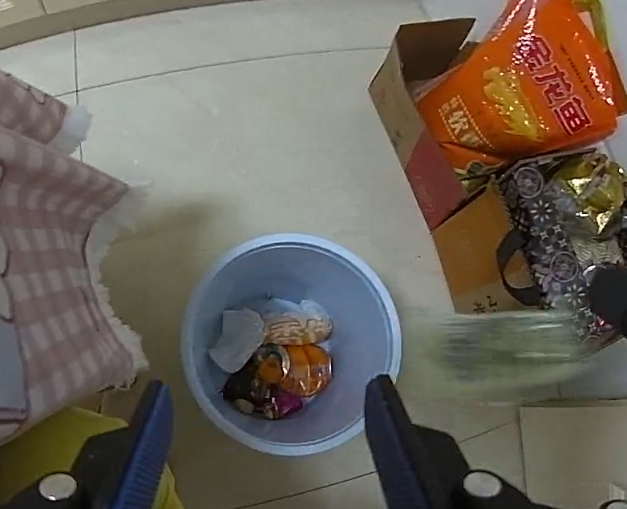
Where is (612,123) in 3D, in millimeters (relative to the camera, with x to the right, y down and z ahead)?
(441, -191, 610)

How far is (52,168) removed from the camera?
23.1 cm

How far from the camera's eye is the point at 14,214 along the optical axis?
0.21 metres

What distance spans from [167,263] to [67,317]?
1.816ft

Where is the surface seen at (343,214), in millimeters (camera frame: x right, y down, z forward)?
(53, -70, 866)

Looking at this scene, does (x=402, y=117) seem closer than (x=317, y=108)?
Yes

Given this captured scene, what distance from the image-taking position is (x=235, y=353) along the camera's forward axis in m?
0.70

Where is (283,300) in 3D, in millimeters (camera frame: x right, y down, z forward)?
(-45, 71, 748)

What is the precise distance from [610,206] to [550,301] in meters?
0.15

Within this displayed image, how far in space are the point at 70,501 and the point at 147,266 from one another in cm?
74.6

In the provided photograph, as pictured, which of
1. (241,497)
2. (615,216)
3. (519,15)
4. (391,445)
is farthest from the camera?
(241,497)

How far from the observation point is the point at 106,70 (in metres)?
0.85

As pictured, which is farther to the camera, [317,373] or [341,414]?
[317,373]

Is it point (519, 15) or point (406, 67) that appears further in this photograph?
point (406, 67)

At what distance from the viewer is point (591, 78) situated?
1.996 feet

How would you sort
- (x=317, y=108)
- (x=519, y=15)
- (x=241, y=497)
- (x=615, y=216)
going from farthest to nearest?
1. (x=317, y=108)
2. (x=241, y=497)
3. (x=519, y=15)
4. (x=615, y=216)

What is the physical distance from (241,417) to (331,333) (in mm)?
185

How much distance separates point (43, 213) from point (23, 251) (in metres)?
0.04

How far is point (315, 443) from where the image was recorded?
0.51 m

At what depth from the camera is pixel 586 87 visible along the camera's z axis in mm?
618

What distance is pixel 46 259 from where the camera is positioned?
23.7cm

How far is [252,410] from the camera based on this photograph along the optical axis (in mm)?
704

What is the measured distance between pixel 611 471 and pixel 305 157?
750mm
